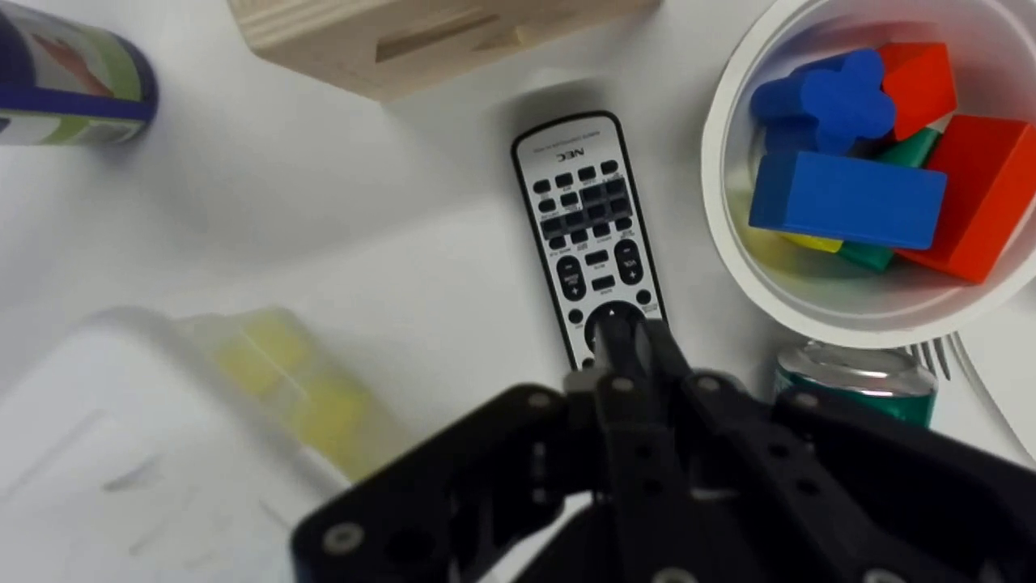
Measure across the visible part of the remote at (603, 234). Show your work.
True size ≈ 5.0 cm
Edge pixels: (539, 252), (643, 224)
Apparent size = √((643 − 539)² + (252 − 224)²) = 108 px
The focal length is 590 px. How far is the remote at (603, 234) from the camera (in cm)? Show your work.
Depth = focal length × true size / apparent size = 590 × 5.0 / 108 = 27.3 cm
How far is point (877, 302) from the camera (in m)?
0.263
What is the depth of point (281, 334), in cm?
27.9
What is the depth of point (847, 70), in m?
0.236
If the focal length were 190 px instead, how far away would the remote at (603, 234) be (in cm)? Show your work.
Depth = focal length × true size / apparent size = 190 × 5.0 / 108 = 8.8 cm
